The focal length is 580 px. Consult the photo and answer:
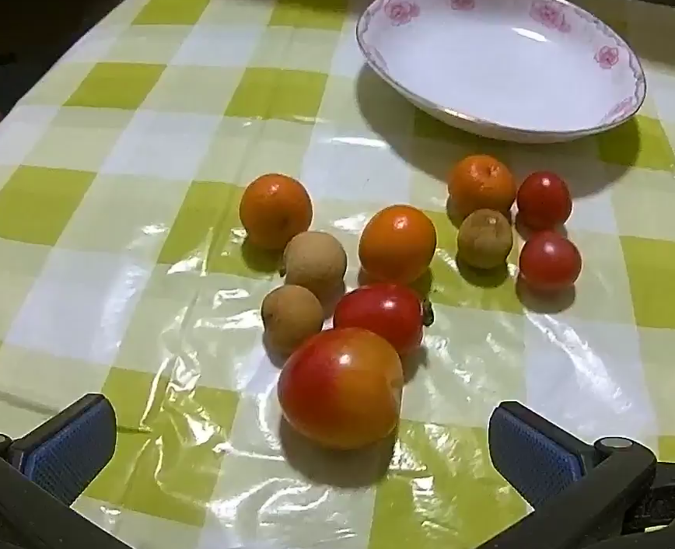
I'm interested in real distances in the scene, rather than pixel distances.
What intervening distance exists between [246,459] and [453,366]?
0.09 m

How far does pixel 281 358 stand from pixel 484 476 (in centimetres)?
9.1

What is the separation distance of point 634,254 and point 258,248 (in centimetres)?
18.4

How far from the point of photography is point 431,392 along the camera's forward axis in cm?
22.0

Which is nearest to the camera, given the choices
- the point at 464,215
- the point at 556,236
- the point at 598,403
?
the point at 598,403

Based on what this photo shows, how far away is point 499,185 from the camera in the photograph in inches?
10.40

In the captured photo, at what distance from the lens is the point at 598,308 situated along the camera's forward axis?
24.5 cm

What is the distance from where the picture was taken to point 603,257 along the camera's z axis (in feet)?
0.86

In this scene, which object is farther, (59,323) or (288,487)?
(59,323)

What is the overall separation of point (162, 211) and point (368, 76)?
0.528ft

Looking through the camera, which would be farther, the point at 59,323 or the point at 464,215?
the point at 464,215

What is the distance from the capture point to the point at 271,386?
8.64 inches

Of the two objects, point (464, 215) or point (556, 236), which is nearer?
point (556, 236)

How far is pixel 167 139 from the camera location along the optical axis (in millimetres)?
310

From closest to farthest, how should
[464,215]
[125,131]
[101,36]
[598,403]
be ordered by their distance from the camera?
[598,403]
[464,215]
[125,131]
[101,36]

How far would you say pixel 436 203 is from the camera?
0.28 m

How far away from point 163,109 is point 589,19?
0.29 m

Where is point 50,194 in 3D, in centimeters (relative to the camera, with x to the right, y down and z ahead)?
(-15.3, -4.3, 28.2)

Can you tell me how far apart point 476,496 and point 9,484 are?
16.1 cm

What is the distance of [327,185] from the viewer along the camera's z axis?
0.953 feet

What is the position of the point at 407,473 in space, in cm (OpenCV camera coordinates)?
(2.6, 7.1, 19.8)

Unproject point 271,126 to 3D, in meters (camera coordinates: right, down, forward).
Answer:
(-0.037, -0.083, 0.319)

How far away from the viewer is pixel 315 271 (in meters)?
0.23
